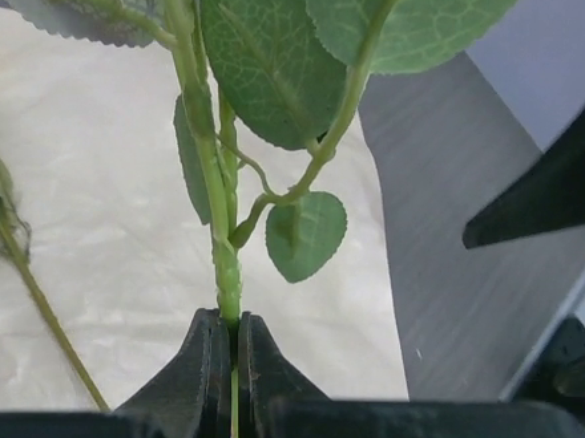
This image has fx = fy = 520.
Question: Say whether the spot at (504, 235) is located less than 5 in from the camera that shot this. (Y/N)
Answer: N

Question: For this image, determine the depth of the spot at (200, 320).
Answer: 12.9 cm

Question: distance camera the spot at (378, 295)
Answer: 50.1 cm

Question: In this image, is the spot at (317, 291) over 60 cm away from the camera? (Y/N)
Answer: N

